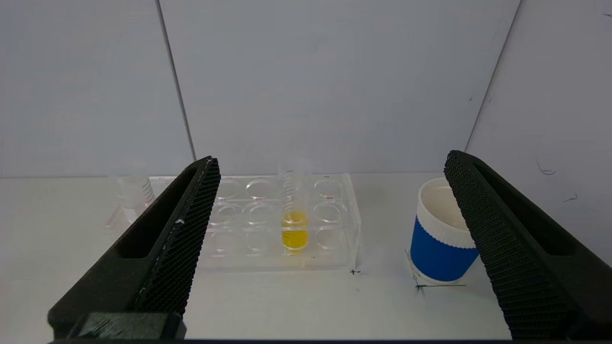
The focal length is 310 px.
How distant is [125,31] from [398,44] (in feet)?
1.013

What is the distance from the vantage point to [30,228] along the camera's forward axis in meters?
0.373

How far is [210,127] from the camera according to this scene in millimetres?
419

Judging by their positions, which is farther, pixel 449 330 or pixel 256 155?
pixel 256 155

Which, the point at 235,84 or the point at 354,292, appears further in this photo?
the point at 235,84

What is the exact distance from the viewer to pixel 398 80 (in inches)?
15.39

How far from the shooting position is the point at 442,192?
312mm

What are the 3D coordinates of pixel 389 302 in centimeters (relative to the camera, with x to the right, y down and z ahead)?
(8.0, 12.5, 30.5)

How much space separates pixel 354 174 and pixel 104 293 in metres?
0.423

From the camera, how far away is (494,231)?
92 mm

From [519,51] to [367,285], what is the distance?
1.024ft

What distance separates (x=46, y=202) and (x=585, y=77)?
622mm

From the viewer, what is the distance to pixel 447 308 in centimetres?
30.1

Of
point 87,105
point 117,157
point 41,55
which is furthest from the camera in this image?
point 117,157

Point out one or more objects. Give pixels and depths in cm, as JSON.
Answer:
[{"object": "yellow tube", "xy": [295, 209], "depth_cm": 31.3}]

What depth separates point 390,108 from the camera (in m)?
0.414

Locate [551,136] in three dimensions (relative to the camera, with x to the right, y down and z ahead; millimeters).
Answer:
(245, -40, 311)

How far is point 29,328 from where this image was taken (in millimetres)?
278
